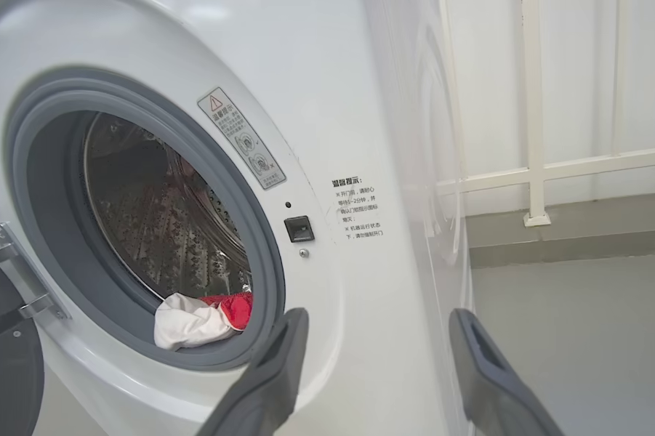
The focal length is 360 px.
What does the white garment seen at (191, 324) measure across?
about 3.4 in
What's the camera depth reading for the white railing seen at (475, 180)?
about 39.0 in
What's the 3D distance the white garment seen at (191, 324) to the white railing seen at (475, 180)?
about 32.1 in
